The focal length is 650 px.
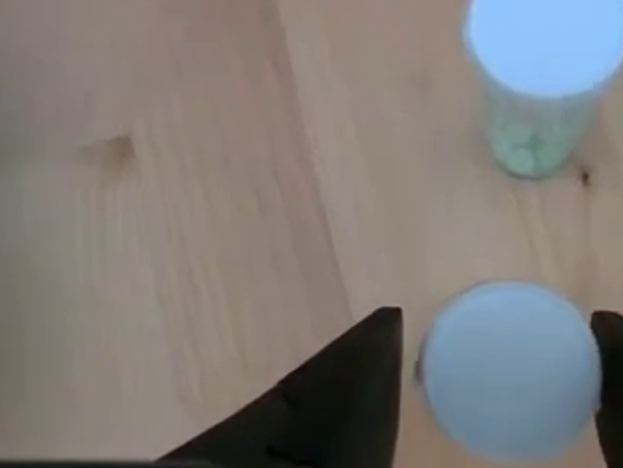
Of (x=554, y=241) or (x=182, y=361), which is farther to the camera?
(x=182, y=361)

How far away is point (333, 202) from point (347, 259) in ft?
0.051

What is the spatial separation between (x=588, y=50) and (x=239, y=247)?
10.4 centimetres

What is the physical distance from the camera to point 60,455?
17.7 cm

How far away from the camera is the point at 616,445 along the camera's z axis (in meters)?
0.085

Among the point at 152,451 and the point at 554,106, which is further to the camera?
the point at 152,451

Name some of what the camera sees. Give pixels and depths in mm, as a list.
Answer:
- white-capped greenish bottle [548,44]: 97 mm
- small white-capped yellowish bottle [512,371]: 90 mm

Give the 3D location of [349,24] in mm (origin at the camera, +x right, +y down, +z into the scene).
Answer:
(11, -56, 175)

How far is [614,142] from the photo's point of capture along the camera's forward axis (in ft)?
0.493

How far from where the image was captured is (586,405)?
87mm

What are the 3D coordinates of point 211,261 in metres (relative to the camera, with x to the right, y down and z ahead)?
(-0.024, 0.007, 0.174)

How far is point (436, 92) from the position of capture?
165mm

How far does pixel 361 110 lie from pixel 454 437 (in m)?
0.100

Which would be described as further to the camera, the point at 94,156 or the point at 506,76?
the point at 94,156

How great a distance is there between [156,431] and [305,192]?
0.230 feet

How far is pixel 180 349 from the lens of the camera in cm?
17.3

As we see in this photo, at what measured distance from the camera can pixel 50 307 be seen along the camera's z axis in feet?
0.606

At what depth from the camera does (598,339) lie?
0.094 metres
